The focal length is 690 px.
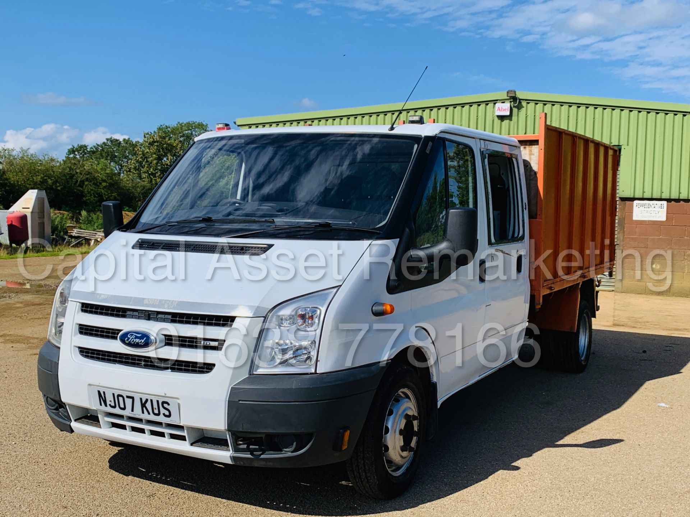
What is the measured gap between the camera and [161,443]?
3.60 m

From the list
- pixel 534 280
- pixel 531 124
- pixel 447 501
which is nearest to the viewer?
pixel 447 501

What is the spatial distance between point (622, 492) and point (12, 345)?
6.93 meters

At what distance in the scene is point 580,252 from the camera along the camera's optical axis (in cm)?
743

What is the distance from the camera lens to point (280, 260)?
12.2 ft

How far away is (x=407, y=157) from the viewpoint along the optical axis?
439cm

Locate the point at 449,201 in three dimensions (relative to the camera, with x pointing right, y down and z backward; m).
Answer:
(0.69, -0.37, -4.57)

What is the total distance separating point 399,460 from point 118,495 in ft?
5.40

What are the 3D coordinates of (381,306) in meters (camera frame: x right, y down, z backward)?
(0.20, 0.26, -3.79)

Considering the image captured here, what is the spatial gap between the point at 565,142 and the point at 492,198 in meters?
1.93

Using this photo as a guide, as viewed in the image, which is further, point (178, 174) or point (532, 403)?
point (532, 403)

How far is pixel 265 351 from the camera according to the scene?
11.4 feet

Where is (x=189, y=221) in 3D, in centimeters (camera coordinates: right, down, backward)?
(-100, -24, -445)

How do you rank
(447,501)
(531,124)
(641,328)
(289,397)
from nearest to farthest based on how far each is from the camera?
(289,397), (447,501), (641,328), (531,124)

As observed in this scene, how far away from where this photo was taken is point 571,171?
22.9 ft

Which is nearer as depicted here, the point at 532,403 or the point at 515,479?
the point at 515,479

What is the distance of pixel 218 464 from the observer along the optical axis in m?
4.57

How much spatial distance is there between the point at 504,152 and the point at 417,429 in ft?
8.23

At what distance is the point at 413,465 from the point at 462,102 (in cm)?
1349

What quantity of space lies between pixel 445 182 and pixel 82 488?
2.93m

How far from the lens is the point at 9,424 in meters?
5.29

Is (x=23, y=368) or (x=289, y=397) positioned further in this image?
(x=23, y=368)

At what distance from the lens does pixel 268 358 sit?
3.48m
